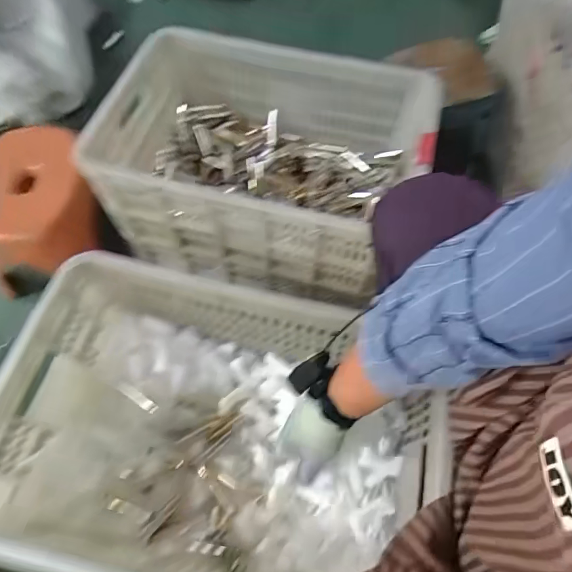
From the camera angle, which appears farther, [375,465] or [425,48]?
[425,48]

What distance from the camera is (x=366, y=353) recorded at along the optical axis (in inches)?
17.12

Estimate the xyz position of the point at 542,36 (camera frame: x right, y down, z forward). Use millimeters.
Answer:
(575, -559, 953)

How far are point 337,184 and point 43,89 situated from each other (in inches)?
25.70

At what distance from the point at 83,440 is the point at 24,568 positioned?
0.202m

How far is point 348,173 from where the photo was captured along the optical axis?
866mm

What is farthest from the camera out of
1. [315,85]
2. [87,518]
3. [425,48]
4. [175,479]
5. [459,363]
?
[425,48]

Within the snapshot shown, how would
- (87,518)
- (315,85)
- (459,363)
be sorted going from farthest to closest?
(315,85), (87,518), (459,363)

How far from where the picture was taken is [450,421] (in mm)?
471

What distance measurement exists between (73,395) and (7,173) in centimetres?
40.9

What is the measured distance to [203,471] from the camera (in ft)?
2.054

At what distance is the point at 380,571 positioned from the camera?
0.424 m

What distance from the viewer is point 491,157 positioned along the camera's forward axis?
959mm

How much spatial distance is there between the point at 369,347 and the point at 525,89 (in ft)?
2.444

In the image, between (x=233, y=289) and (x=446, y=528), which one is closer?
(x=446, y=528)

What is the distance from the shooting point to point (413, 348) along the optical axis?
394mm

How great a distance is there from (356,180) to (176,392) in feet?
1.725

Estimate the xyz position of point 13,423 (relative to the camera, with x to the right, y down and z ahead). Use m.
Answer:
(-0.336, 0.170, 0.526)

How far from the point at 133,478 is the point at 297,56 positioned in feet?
2.344

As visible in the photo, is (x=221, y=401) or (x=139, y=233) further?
(x=139, y=233)

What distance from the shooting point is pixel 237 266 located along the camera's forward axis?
0.796 metres

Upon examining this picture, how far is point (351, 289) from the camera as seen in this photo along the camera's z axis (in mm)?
751

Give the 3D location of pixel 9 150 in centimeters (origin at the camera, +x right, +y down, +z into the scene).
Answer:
(-48.8, -24.0, 75.0)
